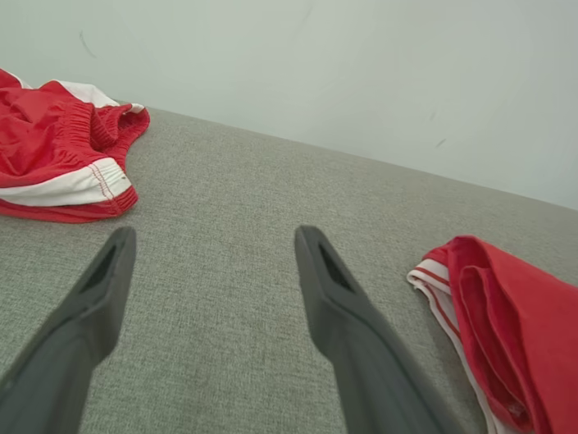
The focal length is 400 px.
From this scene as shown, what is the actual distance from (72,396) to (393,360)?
5.7 cm

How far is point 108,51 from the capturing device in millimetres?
558

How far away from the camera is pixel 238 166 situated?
352 millimetres

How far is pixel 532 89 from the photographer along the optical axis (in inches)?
25.05

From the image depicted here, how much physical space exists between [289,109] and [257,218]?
37.9cm

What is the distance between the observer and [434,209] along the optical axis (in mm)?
384

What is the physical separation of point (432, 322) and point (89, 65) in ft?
1.912

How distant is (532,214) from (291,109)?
1.123ft

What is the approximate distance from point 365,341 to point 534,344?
0.595 feet

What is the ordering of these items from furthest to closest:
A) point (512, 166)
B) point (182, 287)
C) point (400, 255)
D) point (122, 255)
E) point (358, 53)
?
point (512, 166)
point (358, 53)
point (400, 255)
point (182, 287)
point (122, 255)

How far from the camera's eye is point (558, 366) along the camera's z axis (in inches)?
8.33

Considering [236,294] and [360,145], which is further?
[360,145]

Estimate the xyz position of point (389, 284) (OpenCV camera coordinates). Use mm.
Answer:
(63, 43, 267)

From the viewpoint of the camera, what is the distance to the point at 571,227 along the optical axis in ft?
1.470

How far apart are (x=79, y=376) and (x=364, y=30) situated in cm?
60.7

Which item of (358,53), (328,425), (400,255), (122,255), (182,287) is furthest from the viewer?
(358,53)

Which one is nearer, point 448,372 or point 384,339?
point 384,339

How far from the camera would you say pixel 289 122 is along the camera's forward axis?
63.3cm

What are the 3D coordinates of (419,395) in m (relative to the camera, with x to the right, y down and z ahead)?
(0.021, 0.029, 0.067)

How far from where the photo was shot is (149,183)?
0.933ft

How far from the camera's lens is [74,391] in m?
0.063

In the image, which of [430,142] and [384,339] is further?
[430,142]

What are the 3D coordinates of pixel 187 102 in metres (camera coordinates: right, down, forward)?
(-0.158, -0.182, 0.605)
